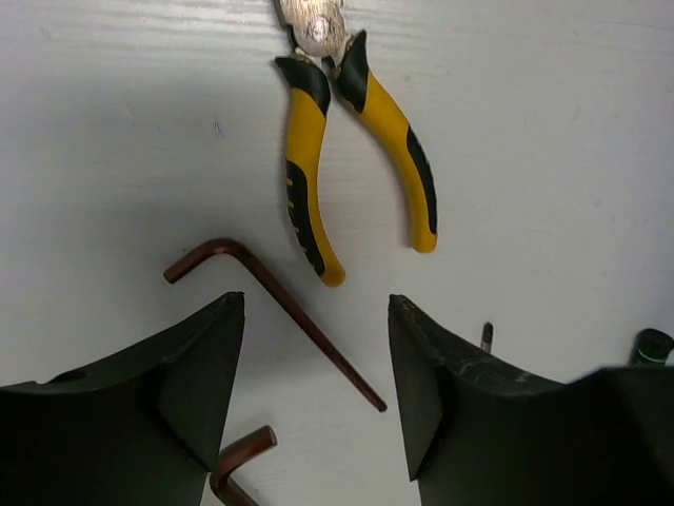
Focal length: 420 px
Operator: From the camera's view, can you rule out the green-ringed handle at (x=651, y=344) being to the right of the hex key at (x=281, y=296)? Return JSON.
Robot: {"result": "no"}
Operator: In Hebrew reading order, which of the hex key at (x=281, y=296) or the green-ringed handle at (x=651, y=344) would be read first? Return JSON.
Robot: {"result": "the green-ringed handle"}
